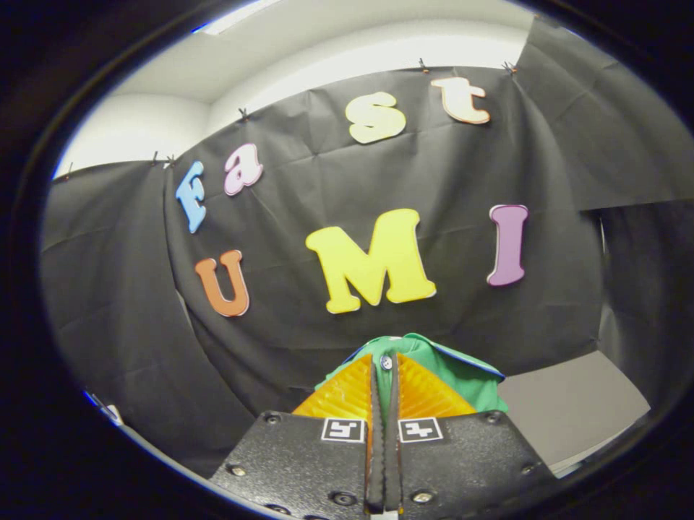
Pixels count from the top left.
<question>Which one is less deep in the scene, the surface at (344, 185) or the surface at (272, 362)? Use a full sentence.</question>
<answer>Of the surface at (344, 185) and the surface at (272, 362), the shallower in depth is the surface at (344, 185).</answer>
<question>Give the depth of the surface at (416, 113) relative to the camera. (Unit: cm) Use a full sentence.</question>
<answer>The distance between the lens and the surface at (416, 113) is 58.3 cm.</answer>
<question>Find which of the surface at (420, 305) and the surface at (272, 389) lies farther from the camera. Use a full sentence.</question>
<answer>Of the surface at (420, 305) and the surface at (272, 389), the one with the larger depth is the surface at (272, 389).</answer>
<question>Looking at this photo, what's the depth of the surface at (518, 110)? (Unit: cm) Use a full sentence.</question>
<answer>Judging by eye, the surface at (518, 110) is 45.2 cm from the camera.</answer>
